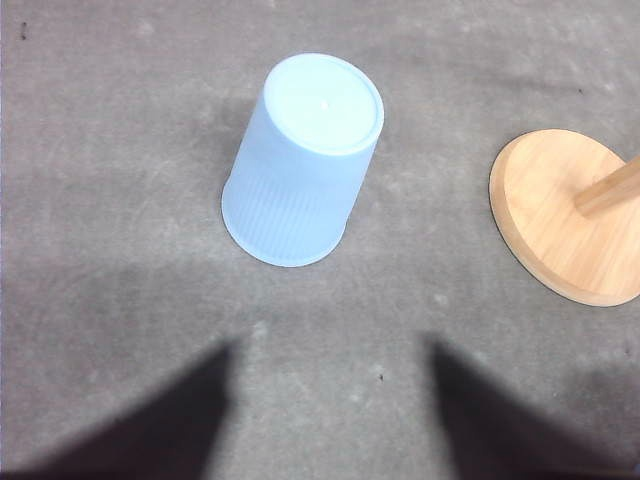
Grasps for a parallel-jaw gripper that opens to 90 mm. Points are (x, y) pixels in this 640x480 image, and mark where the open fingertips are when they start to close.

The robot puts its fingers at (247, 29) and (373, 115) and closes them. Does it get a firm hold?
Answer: No

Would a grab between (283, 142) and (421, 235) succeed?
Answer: No

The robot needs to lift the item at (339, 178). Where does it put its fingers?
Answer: [[227, 123], [379, 181]]

